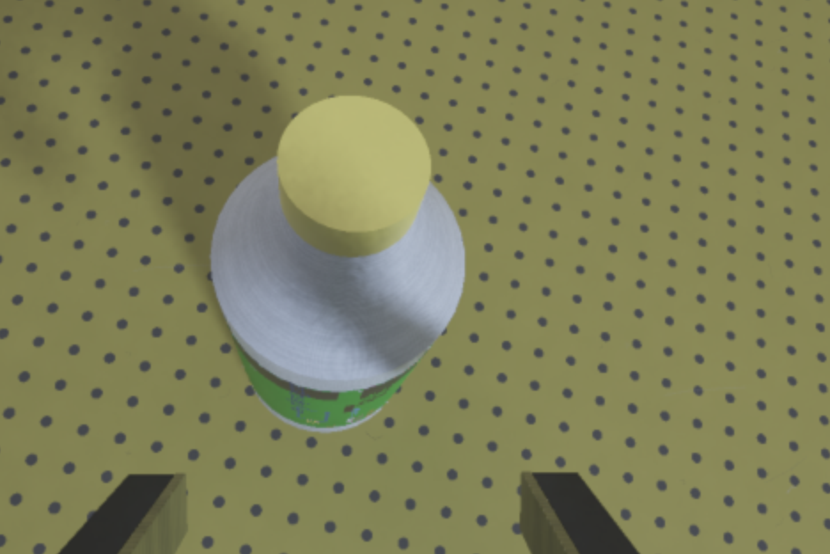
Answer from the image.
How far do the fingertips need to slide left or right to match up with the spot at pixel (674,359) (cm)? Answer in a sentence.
In the left-right direction, the spot at pixel (674,359) is displaced from the claw by 13.9cm right.
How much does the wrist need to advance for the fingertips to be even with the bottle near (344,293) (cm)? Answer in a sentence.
In the gripper's forward direction, the gap from the tips to the bottle near (344,293) measures 1.8cm.
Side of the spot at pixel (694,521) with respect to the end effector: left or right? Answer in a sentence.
In this image, the spot at pixel (694,521) sits on the gripper's right.
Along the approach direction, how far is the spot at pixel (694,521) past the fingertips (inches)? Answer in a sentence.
The along-axis distance from the fingertips to the spot at pixel (694,521) works out to 5.2in.
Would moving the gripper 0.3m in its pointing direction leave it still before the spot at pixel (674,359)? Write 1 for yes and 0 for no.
0
